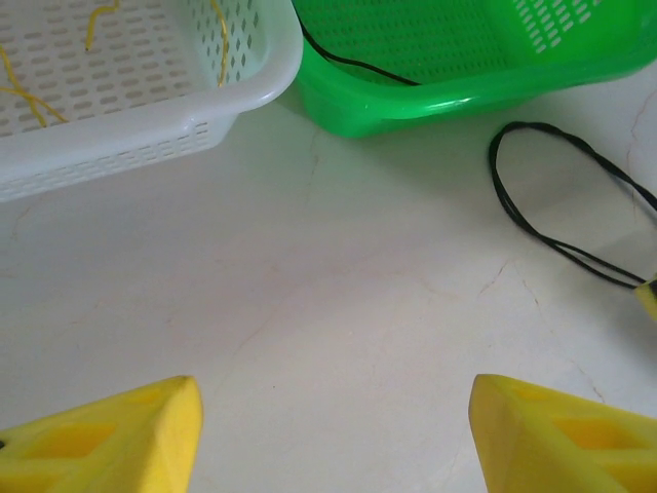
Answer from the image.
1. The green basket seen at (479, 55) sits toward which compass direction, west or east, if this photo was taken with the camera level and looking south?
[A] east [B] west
B
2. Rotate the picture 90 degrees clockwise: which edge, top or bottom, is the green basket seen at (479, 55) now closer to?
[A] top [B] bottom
B
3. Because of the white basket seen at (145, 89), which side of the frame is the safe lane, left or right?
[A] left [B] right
B
